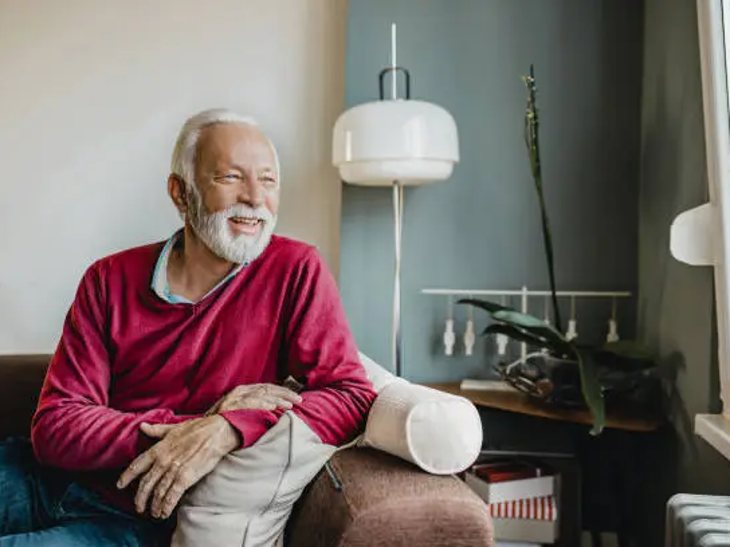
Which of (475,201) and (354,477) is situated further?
(475,201)

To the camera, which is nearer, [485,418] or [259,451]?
[259,451]

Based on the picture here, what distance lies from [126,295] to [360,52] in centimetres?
118

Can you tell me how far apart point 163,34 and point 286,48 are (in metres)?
0.43

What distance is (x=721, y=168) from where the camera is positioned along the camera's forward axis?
1.53 meters

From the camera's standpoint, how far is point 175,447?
1.29m

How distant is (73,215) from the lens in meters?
2.54

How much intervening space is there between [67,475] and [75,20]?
5.47 ft

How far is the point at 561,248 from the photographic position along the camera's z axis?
2.30 meters

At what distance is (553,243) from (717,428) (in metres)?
0.92

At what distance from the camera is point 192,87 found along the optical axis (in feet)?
8.25

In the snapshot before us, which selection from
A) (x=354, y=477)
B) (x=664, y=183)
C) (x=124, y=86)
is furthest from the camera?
(x=124, y=86)

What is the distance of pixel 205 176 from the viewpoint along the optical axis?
62.2 inches

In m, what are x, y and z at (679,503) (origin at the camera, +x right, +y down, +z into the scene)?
(0.56, 0.41, 1.32)

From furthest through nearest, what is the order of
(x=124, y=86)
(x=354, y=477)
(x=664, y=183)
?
(x=124, y=86) → (x=664, y=183) → (x=354, y=477)

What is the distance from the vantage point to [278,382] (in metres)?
1.56

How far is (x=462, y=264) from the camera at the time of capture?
234cm

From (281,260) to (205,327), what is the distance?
216mm

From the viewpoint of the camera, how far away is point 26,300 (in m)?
2.57

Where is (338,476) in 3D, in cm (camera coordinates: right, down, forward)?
(-4, 34, 125)

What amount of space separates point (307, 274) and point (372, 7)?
3.76ft

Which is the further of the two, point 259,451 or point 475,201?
point 475,201

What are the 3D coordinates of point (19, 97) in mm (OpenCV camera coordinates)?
(-1193, -609, 2522)
